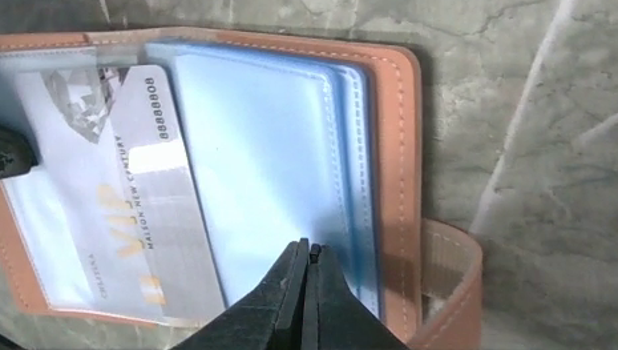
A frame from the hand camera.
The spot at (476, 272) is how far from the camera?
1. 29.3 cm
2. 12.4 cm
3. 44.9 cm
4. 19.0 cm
2.

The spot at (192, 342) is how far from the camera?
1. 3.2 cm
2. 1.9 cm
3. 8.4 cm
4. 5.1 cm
3.

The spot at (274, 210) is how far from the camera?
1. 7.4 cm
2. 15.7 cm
2.

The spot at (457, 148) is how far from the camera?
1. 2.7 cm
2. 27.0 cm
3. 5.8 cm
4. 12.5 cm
4.

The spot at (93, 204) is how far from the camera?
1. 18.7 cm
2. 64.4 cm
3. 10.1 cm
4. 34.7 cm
1.

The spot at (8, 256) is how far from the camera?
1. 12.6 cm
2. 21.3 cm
2.

